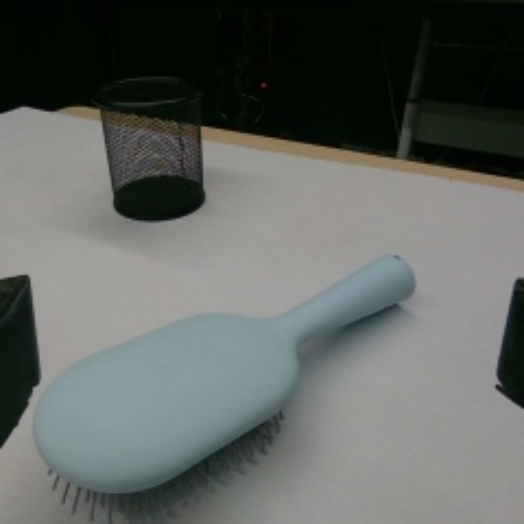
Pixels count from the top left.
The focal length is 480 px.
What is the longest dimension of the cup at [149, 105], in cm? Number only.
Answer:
12.7
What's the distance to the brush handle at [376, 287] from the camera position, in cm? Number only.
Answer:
27.0
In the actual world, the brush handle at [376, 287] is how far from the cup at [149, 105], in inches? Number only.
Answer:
8.1
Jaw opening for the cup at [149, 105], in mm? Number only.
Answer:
73
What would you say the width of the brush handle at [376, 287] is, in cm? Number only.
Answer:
2.1
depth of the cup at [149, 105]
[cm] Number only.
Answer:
34.7
